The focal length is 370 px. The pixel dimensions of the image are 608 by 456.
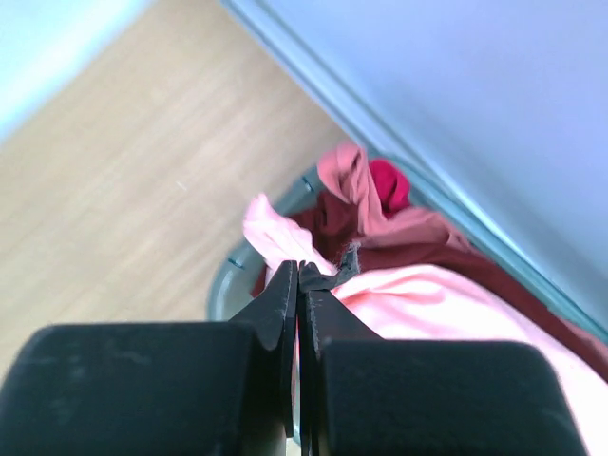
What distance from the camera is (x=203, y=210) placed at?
44.0 centimetres

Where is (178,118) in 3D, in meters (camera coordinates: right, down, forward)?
(-0.156, -0.134, 0.455)

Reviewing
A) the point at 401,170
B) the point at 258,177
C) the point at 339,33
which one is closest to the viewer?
the point at 401,170

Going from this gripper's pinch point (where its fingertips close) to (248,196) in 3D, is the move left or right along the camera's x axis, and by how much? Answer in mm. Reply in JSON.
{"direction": "left", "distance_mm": 64}

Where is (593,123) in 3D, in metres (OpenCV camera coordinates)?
(0.161, -0.058, 0.206)

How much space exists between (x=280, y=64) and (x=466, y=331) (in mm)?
358

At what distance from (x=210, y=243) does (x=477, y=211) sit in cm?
29.3

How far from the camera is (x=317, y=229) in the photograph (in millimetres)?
332

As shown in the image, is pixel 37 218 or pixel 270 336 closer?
pixel 270 336

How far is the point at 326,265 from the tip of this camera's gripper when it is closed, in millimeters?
152

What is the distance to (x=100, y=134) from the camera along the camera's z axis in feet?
1.519

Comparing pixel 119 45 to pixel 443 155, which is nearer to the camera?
pixel 443 155

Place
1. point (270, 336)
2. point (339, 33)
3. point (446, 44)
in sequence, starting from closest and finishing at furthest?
point (270, 336)
point (446, 44)
point (339, 33)

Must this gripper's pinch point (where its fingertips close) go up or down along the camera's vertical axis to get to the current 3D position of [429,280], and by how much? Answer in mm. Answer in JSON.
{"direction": "down", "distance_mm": 28}

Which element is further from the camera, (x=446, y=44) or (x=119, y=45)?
(x=119, y=45)

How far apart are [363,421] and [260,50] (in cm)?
48.7

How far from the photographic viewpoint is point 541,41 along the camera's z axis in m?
0.193

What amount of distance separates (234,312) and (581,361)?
30.1cm

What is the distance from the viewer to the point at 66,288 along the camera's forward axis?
44.7 centimetres

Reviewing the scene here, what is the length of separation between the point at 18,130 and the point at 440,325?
0.550 meters

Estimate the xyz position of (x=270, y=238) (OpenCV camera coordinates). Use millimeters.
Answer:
(-27, 9, 288)

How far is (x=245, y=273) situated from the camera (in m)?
0.353

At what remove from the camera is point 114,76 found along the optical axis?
0.469 metres

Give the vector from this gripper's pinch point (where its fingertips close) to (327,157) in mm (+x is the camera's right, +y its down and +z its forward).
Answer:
(21, -77, 165)

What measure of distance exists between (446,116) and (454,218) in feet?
0.296

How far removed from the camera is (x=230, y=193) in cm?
43.9

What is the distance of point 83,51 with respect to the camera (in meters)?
0.474
